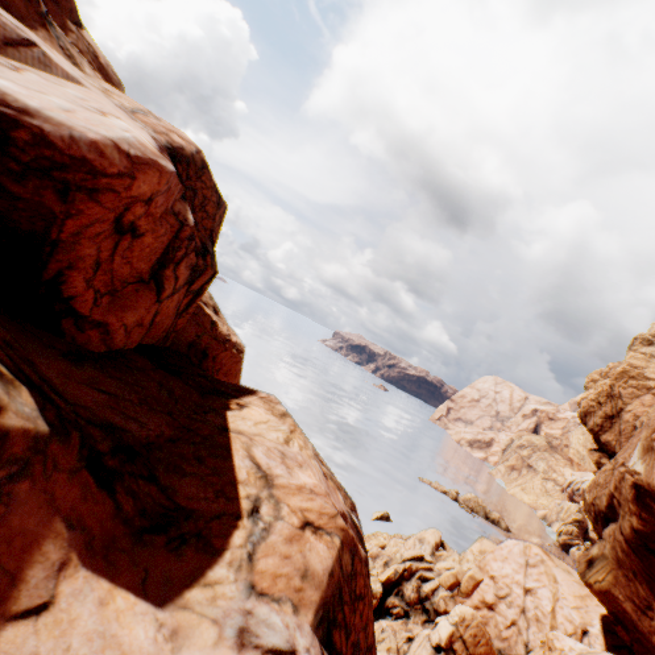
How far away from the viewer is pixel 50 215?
31.5 ft

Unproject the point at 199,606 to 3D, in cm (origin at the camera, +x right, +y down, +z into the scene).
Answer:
(-221, 488, 808)

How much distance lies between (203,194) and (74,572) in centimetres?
1398

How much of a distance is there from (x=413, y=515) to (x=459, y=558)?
2367cm

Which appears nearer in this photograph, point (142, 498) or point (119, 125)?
point (142, 498)

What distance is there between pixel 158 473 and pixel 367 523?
4634 cm

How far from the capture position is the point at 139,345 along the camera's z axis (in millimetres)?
15273

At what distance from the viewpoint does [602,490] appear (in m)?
26.6

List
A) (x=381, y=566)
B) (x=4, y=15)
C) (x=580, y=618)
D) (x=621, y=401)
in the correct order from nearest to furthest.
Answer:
(x=4, y=15) → (x=580, y=618) → (x=381, y=566) → (x=621, y=401)

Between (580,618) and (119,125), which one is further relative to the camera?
(580,618)

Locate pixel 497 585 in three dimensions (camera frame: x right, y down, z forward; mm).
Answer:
(13258, 19767, 33322)

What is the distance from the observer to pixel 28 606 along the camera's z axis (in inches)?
255

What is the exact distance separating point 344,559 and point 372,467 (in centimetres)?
6468

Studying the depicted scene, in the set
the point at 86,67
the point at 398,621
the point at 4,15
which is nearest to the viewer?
the point at 4,15

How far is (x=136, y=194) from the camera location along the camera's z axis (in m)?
10.8

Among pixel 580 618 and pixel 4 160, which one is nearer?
pixel 4 160

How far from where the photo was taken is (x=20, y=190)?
930 centimetres

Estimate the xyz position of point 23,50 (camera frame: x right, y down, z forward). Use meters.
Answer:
(-8.18, -7.53, 11.51)

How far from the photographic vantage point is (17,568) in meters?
6.58

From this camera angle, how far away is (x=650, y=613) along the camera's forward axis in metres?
21.0

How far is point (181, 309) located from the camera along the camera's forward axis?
1834 centimetres

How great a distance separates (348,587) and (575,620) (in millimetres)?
26446

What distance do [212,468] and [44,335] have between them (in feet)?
17.0
